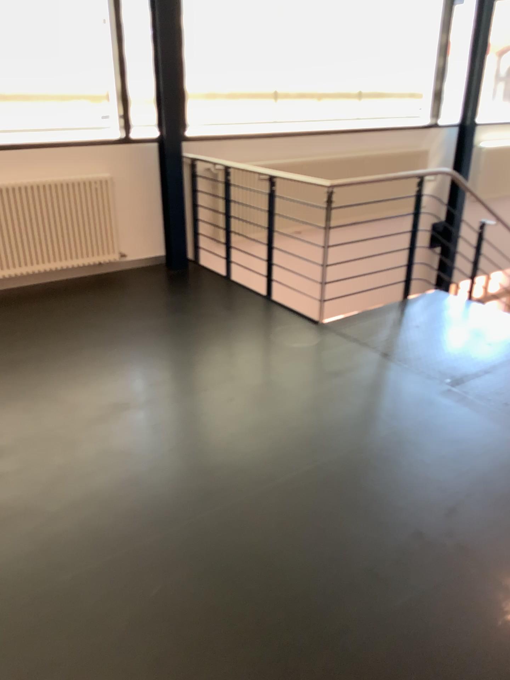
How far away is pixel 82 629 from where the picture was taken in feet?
5.62

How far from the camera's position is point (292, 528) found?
2.12m

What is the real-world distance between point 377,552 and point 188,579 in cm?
68

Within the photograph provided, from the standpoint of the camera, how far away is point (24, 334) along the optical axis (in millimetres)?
3807

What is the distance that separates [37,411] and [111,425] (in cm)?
43

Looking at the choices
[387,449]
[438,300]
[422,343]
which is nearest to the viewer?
[387,449]

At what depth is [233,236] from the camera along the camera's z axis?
188 inches

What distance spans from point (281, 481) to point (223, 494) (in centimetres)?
26

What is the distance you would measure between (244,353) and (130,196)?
2205 millimetres

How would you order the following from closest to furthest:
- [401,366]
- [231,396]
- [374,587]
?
[374,587]
[231,396]
[401,366]

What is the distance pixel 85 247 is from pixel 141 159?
0.93m

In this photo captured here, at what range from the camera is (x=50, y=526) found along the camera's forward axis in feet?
6.97

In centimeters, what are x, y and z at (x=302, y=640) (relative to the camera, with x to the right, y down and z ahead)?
(15, 93, 169)

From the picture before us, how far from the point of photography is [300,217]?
416cm

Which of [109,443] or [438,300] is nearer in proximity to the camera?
[109,443]

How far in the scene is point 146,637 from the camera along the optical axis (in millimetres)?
1690

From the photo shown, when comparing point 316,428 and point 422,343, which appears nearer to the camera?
point 316,428

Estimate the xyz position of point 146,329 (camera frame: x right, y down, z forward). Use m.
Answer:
(-0.75, -0.02, 3.87)

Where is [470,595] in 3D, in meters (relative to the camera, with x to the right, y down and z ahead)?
(0.72, 0.87, 1.84)

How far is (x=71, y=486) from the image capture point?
2.34m

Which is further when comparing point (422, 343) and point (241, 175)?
point (241, 175)

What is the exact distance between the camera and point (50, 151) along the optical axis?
176 inches

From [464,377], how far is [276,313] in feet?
4.82
